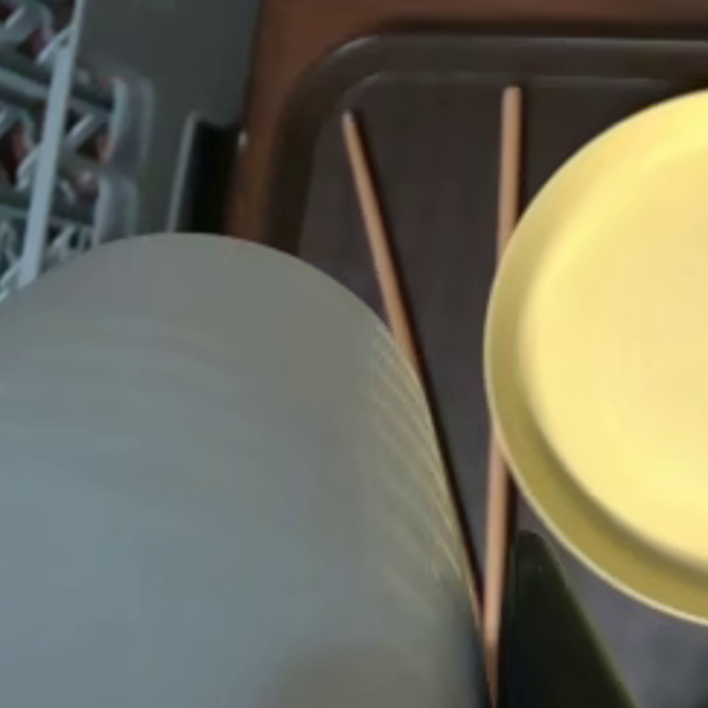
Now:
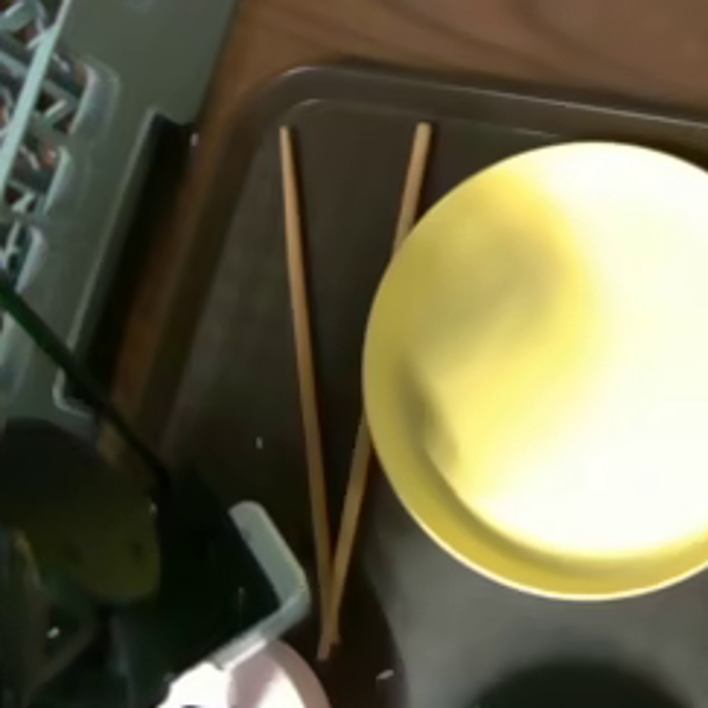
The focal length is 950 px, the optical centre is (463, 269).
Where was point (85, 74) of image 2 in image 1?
[111, 82]
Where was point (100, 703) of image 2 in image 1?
out of view
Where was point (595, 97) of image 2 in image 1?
out of view
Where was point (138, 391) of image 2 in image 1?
hidden
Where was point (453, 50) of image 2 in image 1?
out of view
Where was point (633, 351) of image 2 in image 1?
out of view
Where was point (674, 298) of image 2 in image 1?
out of view
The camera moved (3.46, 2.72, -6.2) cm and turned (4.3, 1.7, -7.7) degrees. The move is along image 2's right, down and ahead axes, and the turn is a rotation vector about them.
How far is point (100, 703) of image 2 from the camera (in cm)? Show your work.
Match in image 1: out of view, so can't triangulate
Depth ≈ 29.0 cm
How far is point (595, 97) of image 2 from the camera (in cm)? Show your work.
Match in image 1: out of view, so can't triangulate
Depth ≈ 43.3 cm
